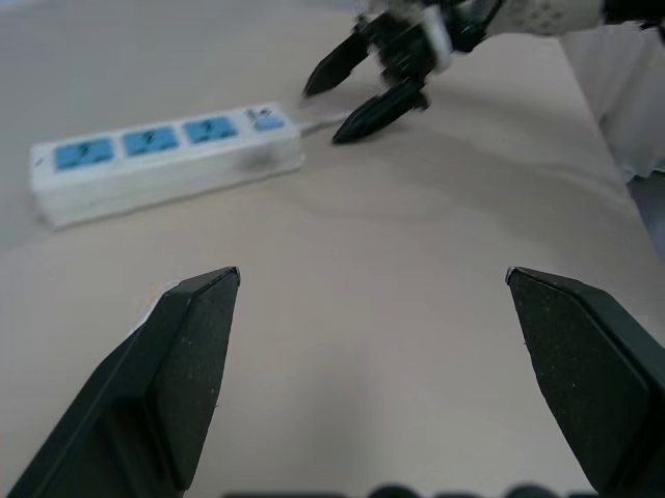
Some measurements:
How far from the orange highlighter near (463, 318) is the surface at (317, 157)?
Not found.

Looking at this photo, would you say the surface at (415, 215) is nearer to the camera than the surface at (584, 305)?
No.

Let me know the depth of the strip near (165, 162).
27.0cm.

